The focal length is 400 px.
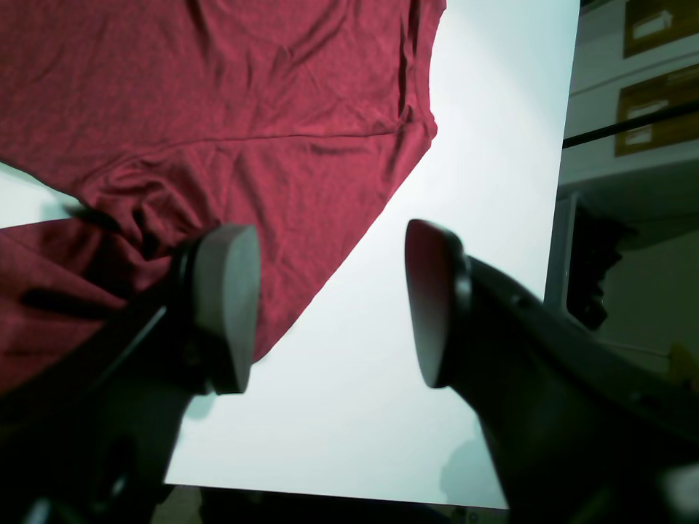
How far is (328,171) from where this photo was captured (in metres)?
0.309

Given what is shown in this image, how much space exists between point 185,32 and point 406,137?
0.199 metres

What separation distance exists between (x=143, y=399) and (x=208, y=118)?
0.215 metres

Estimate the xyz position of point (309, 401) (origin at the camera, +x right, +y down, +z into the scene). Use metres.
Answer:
(-0.030, 0.104, 0.296)

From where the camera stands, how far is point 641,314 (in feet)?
4.838

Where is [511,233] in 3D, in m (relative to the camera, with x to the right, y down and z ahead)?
(0.209, -0.036, 0.529)

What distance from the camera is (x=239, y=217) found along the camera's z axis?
25.9cm

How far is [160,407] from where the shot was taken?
0.077m

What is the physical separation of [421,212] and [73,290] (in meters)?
0.293

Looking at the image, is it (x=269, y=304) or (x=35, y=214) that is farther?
(x=269, y=304)

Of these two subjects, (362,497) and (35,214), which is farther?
(362,497)

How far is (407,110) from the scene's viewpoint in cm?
37.1

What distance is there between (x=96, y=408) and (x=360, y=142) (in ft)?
0.989

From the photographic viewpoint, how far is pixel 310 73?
0.299 metres

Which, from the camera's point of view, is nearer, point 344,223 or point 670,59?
point 344,223

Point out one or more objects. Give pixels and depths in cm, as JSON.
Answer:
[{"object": "cloth", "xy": [153, 95], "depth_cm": 22.4}]

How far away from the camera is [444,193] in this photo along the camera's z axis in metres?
0.417

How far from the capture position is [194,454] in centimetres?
23.4
